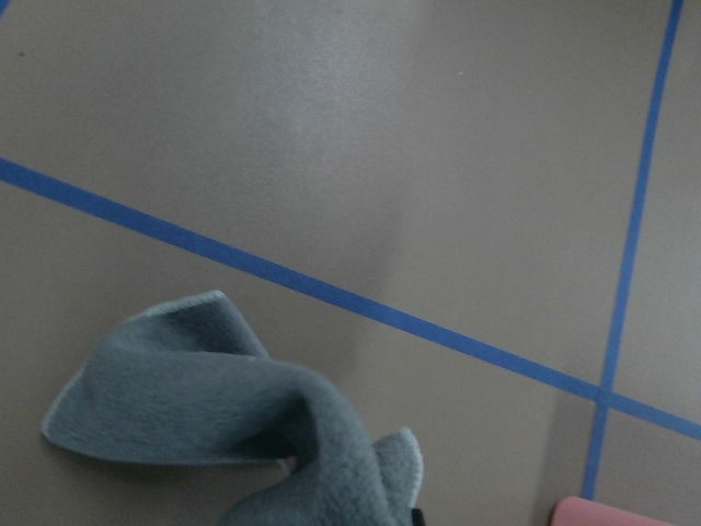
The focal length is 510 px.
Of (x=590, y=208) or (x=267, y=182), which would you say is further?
(x=590, y=208)

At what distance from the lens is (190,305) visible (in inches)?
9.80

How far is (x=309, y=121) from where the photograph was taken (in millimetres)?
290

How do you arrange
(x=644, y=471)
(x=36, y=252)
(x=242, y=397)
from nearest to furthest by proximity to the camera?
(x=242, y=397), (x=36, y=252), (x=644, y=471)

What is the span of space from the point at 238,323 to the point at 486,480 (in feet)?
0.56

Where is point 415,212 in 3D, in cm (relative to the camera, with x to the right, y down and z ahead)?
(3.8, -2.9, 30.3)

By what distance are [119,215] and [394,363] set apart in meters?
0.16

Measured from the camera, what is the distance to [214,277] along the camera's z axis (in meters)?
0.26

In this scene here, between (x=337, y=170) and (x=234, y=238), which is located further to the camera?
(x=337, y=170)

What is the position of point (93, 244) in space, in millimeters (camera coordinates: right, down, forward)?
(-125, -8, 245)

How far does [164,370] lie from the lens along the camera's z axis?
0.680 feet

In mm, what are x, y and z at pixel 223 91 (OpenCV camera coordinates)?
(-70, -93, 276)

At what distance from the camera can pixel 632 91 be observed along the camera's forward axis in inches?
14.74

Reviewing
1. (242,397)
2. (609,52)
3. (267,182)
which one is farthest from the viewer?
(609,52)

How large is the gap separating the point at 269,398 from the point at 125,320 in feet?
0.30

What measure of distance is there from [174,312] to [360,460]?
0.405 feet

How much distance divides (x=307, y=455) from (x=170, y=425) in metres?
0.06

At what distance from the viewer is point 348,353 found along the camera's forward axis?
10.91 inches

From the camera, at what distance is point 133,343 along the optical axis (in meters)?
0.22

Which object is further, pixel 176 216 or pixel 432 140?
pixel 432 140

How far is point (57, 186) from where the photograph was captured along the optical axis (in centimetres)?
24.3

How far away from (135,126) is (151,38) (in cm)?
5.0

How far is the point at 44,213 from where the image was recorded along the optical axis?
9.46 inches
